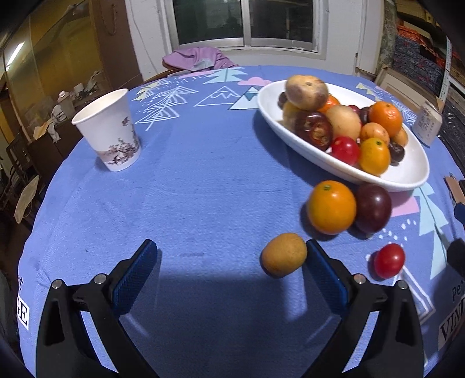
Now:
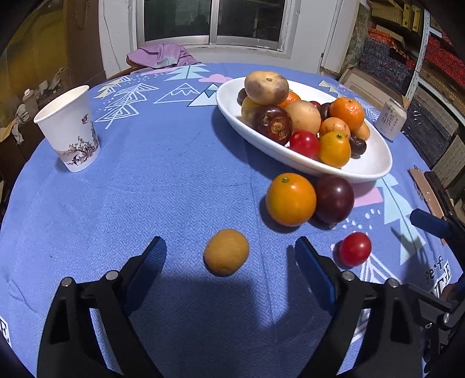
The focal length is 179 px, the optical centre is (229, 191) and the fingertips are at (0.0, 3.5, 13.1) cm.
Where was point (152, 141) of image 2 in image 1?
[194, 144]
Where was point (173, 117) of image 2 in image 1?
[214, 120]
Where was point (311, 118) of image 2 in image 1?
[351, 123]
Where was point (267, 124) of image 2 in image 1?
[309, 129]
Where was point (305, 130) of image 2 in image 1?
[345, 136]
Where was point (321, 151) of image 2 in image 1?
[361, 158]
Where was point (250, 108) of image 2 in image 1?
[292, 112]
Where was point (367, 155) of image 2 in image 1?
[405, 162]
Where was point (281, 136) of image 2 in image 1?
[322, 142]
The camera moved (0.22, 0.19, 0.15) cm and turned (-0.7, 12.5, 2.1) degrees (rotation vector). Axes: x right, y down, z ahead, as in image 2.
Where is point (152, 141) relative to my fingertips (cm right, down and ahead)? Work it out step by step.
In image 1: (194, 144)
Lens distortion: small
Corrected for the turn = (194, 144) rotated by (0.7, -12.5, -2.1) degrees = (149, 140)
Shift in x = 149 - 152 = -3 px, too small to triangulate
Estimated depth ~ 18.7 cm
Right of the camera ~ -8.9 cm
Down from the camera ~ -5.8 cm
From the fingertips = (right, down, depth) - fingertips = (-8.9, -5.8, 18.7) - (0.0, 3.5, 13.1) = (-8.9, -9.3, 5.6) cm
Is that point where the fingertips would close? no
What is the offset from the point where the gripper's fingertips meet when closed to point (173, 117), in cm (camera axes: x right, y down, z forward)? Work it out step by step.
In image 1: (214, 120)
Lens distortion: too large to triangulate
Estimated depth ~ 22.3 cm
Right of the camera ~ -7.8 cm
Down from the camera ~ -10.3 cm
From the fingertips = (right, down, depth) - fingertips = (-7.8, -10.3, 22.3) - (0.0, 3.5, 13.1) = (-7.8, -13.8, 9.2) cm
Is that point where the fingertips would close? no
